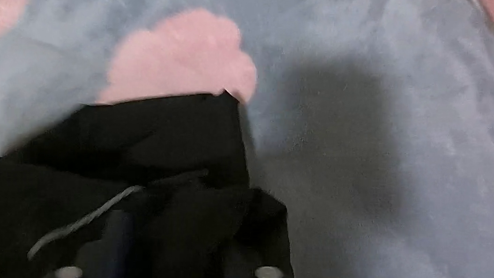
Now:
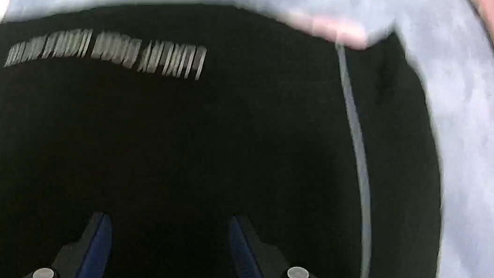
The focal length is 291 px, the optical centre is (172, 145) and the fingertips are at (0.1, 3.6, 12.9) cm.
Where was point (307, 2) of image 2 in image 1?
[149, 6]
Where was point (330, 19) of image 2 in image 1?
[173, 18]
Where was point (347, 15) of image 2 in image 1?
out of view
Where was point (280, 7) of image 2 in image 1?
[126, 33]
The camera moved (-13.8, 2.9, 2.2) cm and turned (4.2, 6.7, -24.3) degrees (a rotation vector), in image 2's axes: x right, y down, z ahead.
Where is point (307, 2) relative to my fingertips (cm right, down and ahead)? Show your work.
Match in image 1: (149, 6)
Lens distortion: too large to triangulate
Depth ≈ 25.3 cm
Right of the camera ≈ 14.1 cm
Down from the camera ≈ -14.9 cm
Offset = (right, down, depth) − fingertips = (14.1, -14.9, 25.3) − (0.1, 3.6, 12.9) = (14.0, -18.5, 12.4) cm
Between the fingers? no
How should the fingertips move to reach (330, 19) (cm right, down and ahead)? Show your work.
Match in image 1: (173, 18)
Lens distortion: too large to triangulate
Depth ≈ 23.9 cm
Right of the camera ≈ 15.8 cm
Down from the camera ≈ -12.6 cm
Offset = (right, down, depth) − fingertips = (15.8, -12.6, 23.9) − (0.1, 3.6, 12.9) = (15.7, -16.2, 11.0) cm
Between the fingers? no
